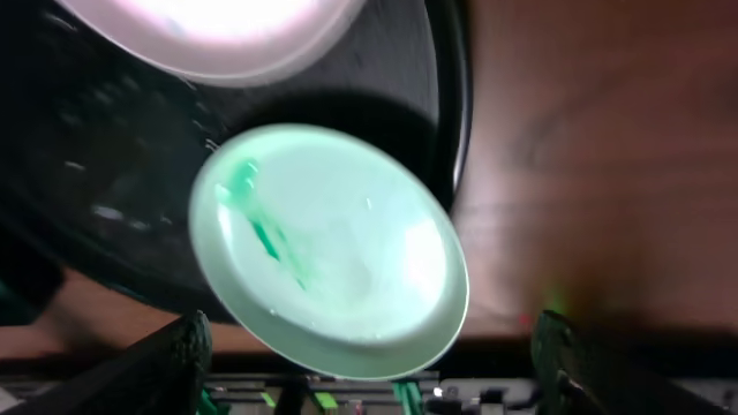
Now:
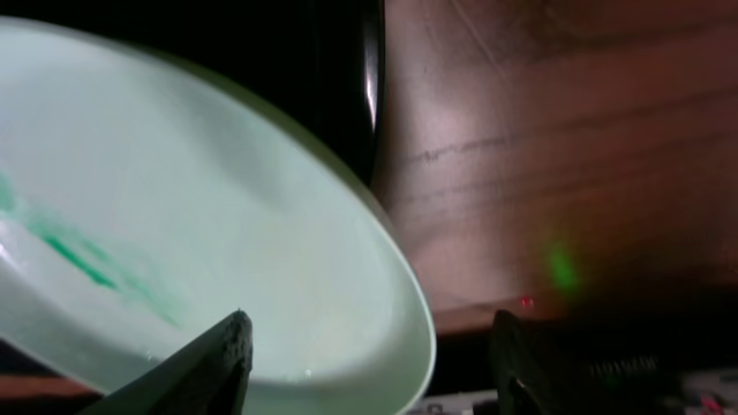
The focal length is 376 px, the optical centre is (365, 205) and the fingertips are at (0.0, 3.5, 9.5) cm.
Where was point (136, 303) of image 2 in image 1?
[286, 271]
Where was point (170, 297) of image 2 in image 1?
[310, 269]
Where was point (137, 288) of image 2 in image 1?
[292, 261]
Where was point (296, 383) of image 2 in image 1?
[367, 343]
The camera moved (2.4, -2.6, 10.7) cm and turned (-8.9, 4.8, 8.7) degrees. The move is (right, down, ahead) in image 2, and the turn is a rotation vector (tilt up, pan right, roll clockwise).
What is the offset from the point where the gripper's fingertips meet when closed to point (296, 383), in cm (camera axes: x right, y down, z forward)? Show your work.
In image 1: (367, 343)
Lens distortion: small
Without the rotation = (367, 343) rotated by (8.9, -4.8, -8.7) degrees = (352, 281)
Parallax in y = 281 - 383 = -102 px
Pixels from centre = 281 - 205 = 76 px
Depth = (focal length × move down - pixels from centre × move ahead) / parallax = (376 × (-2.6) - 76 × 10.7) / (-102) = (-977.6 - 813.2) / (-102) = -1790.8 / (-102) = 17.6 cm
Right of the camera = (x - centre x) × depth / focal length = (296 - 365) × 17.6 / 376 = -3.2 cm
Down from the camera = (y - centre y) × depth / focal length = (383 - 205) × 17.6 / 376 = 8.3 cm
From the fingertips = (right, down, depth) - fingertips = (-3.2, 8.3, 17.6) - (0.0, 3.5, 9.5) = (-3.2, 4.8, 8.1) cm
Between the fingers? no
